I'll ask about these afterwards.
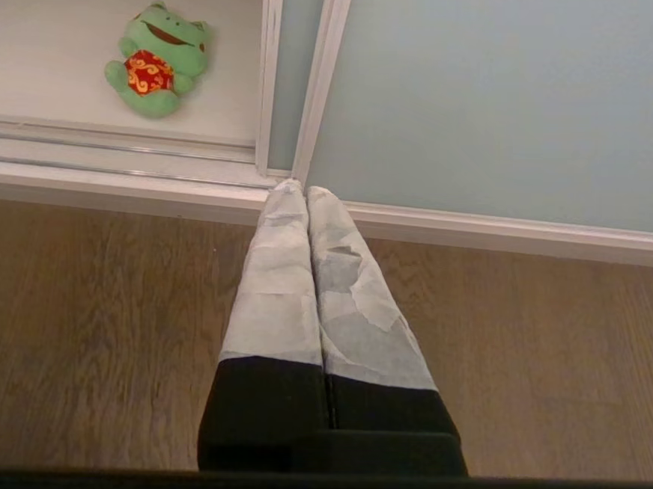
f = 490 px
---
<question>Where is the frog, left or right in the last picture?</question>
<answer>Left</answer>
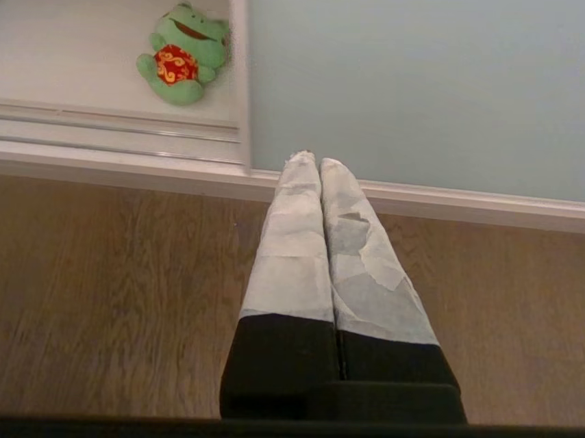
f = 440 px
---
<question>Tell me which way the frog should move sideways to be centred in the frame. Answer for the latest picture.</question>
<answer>Right</answer>
